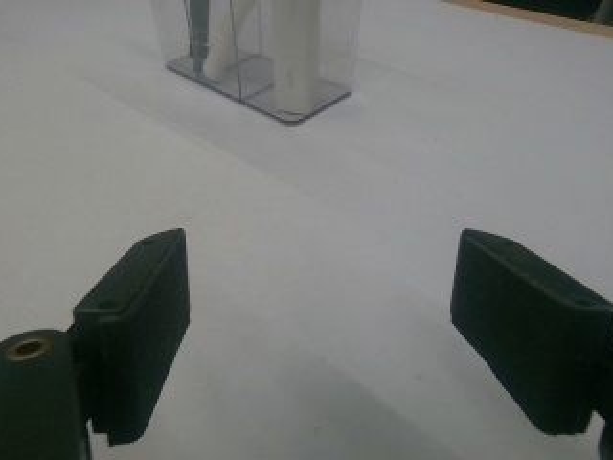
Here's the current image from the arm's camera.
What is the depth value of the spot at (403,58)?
roughly 0.305m

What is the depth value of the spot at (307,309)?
roughly 0.145m

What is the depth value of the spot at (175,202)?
roughly 0.184m

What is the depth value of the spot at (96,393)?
roughly 0.064m

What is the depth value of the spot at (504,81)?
roughly 0.281m

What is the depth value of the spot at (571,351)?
roughly 0.070m

